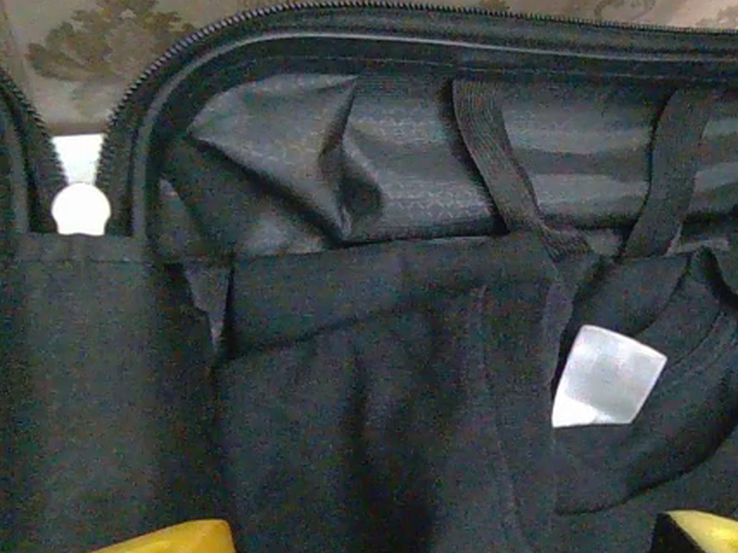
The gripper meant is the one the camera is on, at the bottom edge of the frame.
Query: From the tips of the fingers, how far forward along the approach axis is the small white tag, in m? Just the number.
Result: 0.135
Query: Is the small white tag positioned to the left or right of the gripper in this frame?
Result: right
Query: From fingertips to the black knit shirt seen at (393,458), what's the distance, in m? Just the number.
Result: 0.106
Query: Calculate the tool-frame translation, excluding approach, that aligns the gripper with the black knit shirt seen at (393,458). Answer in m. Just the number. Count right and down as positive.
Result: [-0.014, 0.056]
